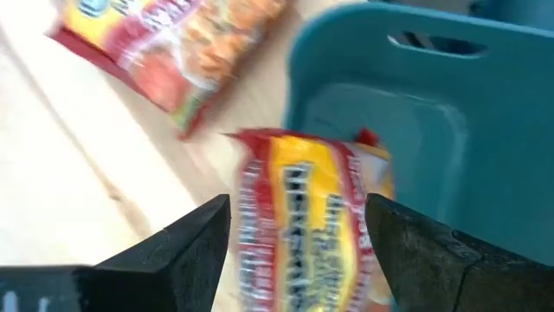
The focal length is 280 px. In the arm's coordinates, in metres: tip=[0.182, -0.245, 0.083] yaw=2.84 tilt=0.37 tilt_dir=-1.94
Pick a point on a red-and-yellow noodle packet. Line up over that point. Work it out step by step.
Red-and-yellow noodle packet: pixel (312, 217)
Spot straight below the gripper: (301, 202)
Offset right in the image ≈ 0.005 m
Offset up in the image ≈ -0.007 m
Image right, in the arm's axes = (cos(yaw), sin(yaw)) = (cos(2.84), sin(2.84)) = (-0.955, 0.297)
Image up, in the arm's axes = (-sin(yaw), cos(yaw)) = (-0.297, -0.955)
Move = offset right × image right + offset up × image up = 0.005 × (-0.955, 0.297) + (-0.007) × (-0.297, -0.955) = (-0.003, 0.008) m
New position = tip + move = (0.182, -0.245) + (-0.003, 0.008) = (0.179, -0.237) m
Distance to move = √((-0.003)² + 0.008²) = 0.009 m
Lined up before moving (within 0.02 m)? 0.009 < 0.02, so yes
